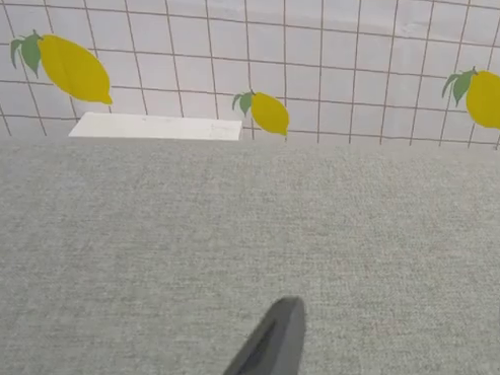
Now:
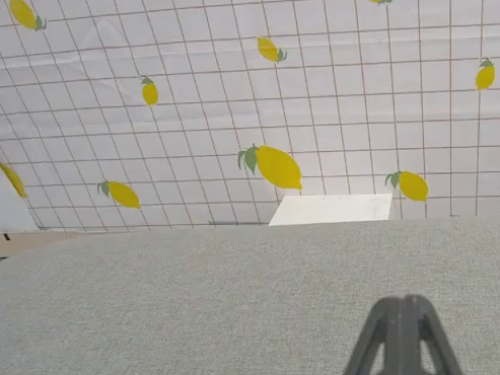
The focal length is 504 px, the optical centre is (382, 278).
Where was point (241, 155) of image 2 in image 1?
[16, 46]
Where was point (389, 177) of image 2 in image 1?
[238, 99]
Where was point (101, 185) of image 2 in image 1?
out of view
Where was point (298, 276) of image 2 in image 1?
[19, 232]
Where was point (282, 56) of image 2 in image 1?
out of view
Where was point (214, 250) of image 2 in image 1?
out of view
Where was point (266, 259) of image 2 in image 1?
out of view
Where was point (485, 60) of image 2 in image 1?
out of view
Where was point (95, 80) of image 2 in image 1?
out of view
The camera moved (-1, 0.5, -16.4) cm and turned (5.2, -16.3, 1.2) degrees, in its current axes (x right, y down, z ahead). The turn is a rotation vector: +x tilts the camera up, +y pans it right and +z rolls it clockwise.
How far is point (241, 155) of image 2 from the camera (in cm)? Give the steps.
In image 1: (16, 46)
Lens distortion: too large to triangulate
Depth by eye ≈ 85.7 cm
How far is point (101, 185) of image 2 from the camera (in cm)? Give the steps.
In image 1: out of view, so can't triangulate
Depth by eye ≈ 91.3 cm
